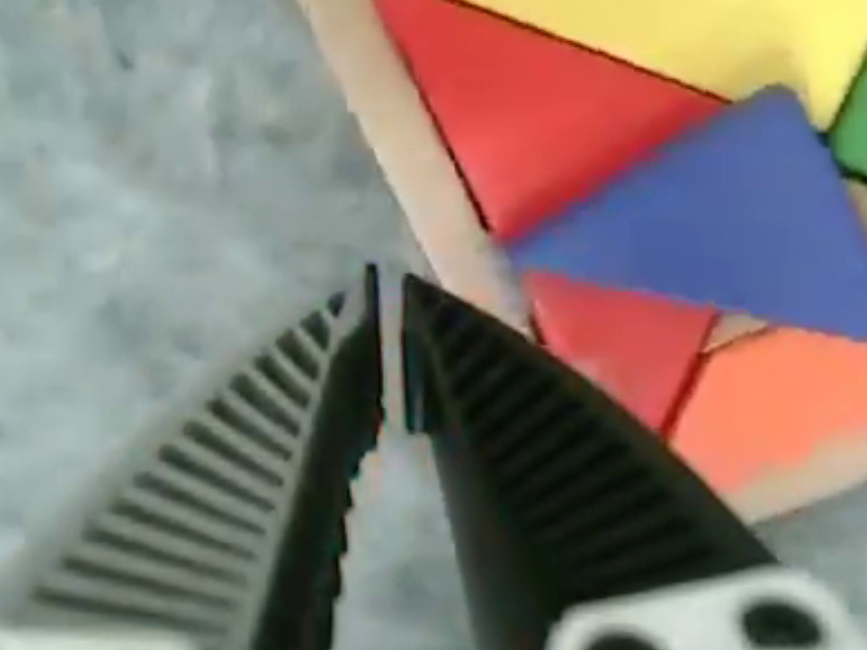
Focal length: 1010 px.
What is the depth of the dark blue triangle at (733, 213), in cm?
16.1
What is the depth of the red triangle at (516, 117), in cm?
16.0
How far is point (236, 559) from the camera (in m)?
0.084
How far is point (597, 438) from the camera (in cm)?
10.0
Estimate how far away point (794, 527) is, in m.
0.181
